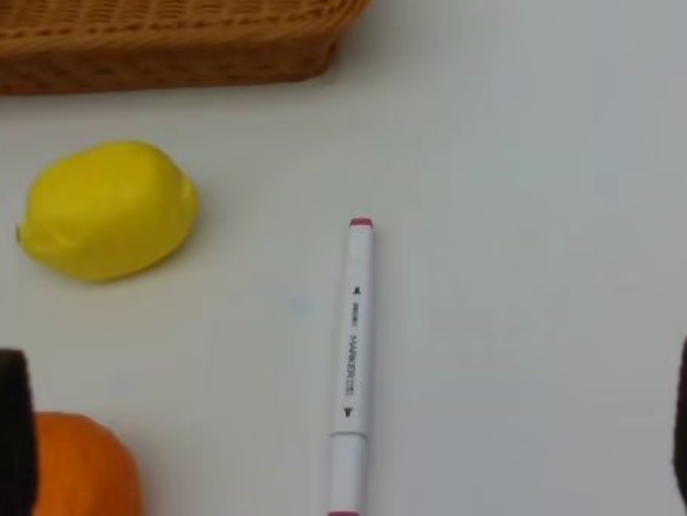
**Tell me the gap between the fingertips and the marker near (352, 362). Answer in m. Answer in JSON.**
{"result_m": 0.299}

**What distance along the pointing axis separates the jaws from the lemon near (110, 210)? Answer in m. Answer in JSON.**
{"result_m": 0.294}

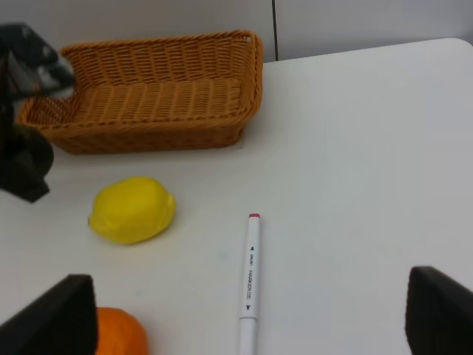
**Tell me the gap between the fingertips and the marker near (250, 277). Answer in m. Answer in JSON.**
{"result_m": 0.302}

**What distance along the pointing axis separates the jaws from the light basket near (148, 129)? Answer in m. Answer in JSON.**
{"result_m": 0.391}

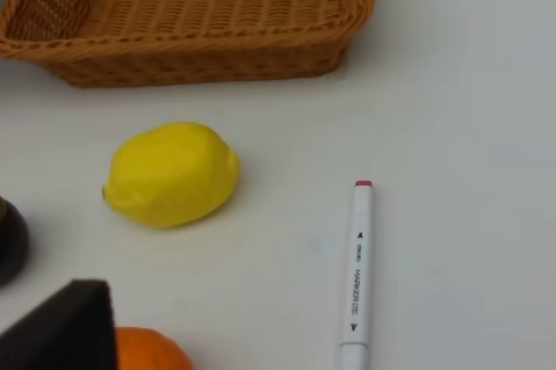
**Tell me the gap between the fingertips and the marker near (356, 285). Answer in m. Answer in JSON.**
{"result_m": 0.301}

